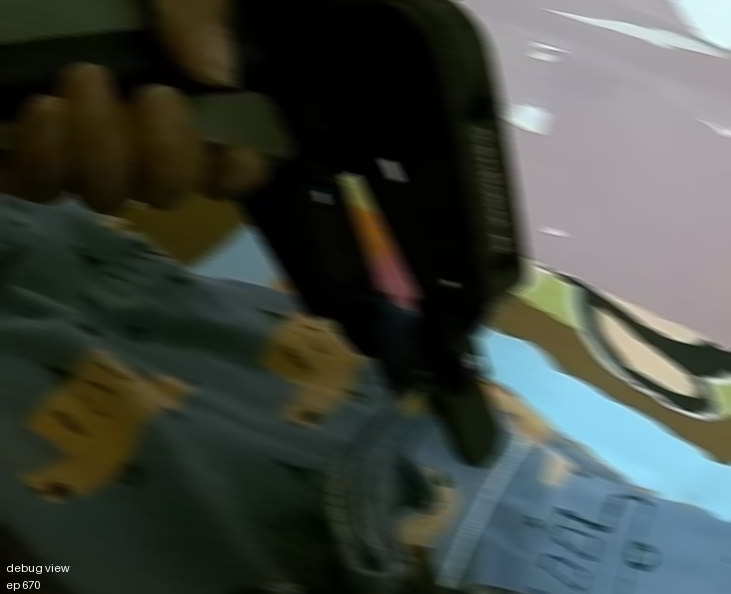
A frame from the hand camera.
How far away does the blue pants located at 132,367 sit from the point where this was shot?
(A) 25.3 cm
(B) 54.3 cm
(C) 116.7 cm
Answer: A
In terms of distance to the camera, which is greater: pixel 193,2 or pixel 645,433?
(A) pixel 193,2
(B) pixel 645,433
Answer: B
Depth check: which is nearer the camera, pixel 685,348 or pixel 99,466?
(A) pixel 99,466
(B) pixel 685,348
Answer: A
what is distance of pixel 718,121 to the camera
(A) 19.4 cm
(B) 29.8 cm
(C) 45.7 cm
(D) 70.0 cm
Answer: C
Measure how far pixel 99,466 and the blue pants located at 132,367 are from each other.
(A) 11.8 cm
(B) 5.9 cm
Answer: B
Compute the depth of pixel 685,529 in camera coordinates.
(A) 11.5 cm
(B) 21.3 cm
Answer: B
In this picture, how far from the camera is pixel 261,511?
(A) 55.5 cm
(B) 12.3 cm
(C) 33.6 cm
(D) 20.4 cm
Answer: D
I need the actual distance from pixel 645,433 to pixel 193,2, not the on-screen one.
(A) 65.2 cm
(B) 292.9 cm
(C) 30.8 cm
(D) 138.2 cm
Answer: C
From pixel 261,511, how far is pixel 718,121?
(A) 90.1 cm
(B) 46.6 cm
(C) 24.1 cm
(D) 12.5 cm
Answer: B
